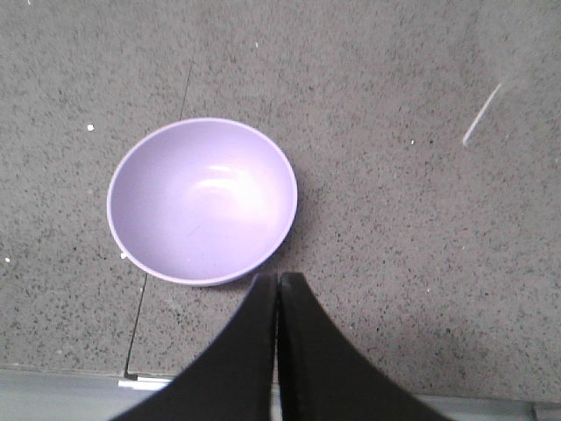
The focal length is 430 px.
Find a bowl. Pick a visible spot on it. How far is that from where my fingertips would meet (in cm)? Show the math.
Where the fingertips would meet: pixel (279, 305), depth ≈ 12.0 cm
Bowl: pixel (203, 195), depth ≈ 35.9 cm
Ahead = object depth − fingertip depth = 35.9 − 12.0 = 23.9 cm
Right of the fingertips ≈ -6.3 cm
Down from the fingertips ≈ -3.2 cm
Straight-line distance = √(ahead² + right² + down²) = √(23.9² + (-6.3)² + (-3.2)²) = 24.9 cm
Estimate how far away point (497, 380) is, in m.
0.313
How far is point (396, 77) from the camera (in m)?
0.445
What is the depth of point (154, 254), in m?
0.313
